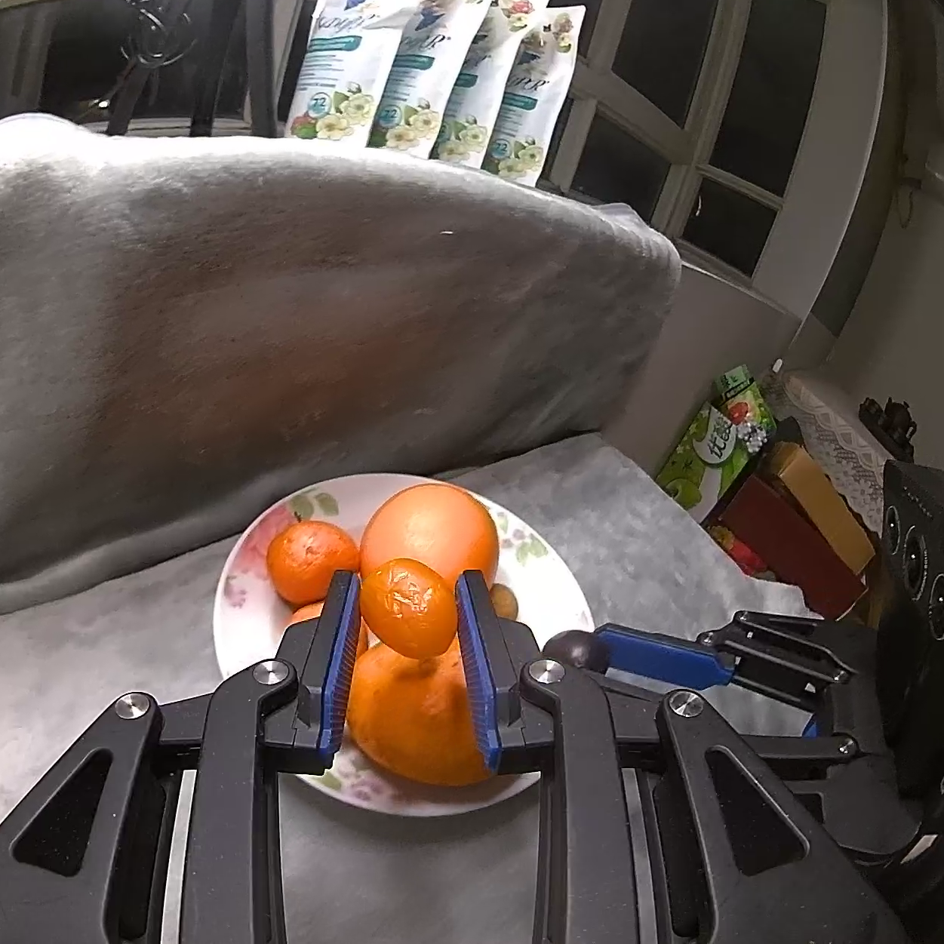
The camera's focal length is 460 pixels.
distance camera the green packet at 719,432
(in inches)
Maybe 23.6 inches.
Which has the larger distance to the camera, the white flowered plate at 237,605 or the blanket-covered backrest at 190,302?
That's the white flowered plate.
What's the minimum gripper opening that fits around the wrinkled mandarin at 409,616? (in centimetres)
It's about 2.8 centimetres across.
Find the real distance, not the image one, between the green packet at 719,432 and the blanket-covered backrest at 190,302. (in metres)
About 0.719 metres, straight-line.
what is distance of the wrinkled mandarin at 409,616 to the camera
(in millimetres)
Looks like 111 millimetres.
